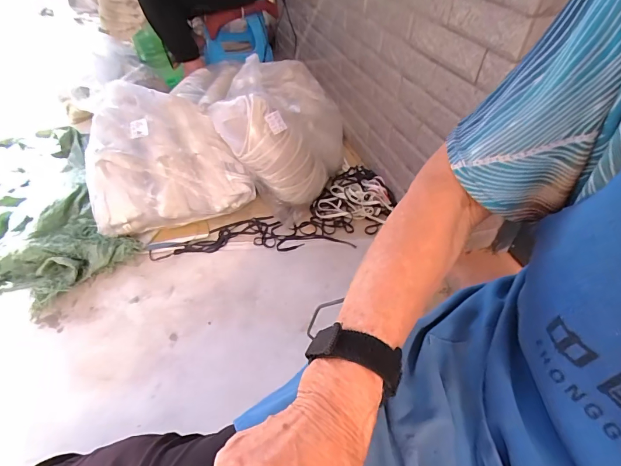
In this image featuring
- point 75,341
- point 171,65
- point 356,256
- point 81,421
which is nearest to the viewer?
point 81,421

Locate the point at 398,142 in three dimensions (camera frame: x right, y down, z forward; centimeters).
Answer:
(23.5, -23.9, 98.5)

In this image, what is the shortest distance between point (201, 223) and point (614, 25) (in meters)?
0.974

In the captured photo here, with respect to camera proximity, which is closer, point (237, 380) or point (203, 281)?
point (237, 380)

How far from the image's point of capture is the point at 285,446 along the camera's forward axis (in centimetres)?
19.9

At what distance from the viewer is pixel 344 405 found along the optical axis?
21.9 cm

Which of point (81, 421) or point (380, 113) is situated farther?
point (380, 113)

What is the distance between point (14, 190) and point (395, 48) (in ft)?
3.900

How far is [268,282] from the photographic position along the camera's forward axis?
34.86 inches

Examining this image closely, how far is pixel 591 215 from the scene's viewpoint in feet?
0.687

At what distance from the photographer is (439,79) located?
77.5cm

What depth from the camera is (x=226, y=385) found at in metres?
0.711

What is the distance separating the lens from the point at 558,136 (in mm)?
230

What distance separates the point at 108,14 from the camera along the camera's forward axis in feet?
5.152

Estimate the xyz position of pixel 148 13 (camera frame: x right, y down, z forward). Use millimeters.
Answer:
(-698, -945, 1600)

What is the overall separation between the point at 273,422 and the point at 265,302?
62.4 cm

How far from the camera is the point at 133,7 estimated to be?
153.0cm

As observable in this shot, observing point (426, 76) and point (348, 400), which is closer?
point (348, 400)

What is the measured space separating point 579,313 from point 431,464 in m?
0.153

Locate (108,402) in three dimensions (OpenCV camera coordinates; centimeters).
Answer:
(-36.8, 30.9, 67.8)

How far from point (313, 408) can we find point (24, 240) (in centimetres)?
103.9

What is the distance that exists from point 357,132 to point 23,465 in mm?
1128

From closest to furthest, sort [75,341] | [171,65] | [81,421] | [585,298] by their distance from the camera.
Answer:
[585,298], [81,421], [75,341], [171,65]
